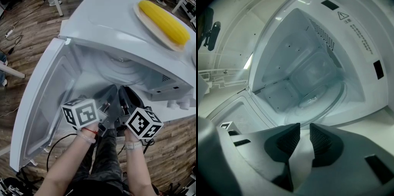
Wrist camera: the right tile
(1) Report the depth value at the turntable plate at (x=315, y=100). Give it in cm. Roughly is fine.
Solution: 20 centimetres.
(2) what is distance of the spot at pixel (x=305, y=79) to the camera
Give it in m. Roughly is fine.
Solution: 0.34 metres.
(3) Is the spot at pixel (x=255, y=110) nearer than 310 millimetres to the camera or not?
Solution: Yes.
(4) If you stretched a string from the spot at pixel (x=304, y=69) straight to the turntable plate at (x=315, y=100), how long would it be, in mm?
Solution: 216 millimetres.
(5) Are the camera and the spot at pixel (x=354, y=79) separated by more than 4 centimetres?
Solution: Yes.
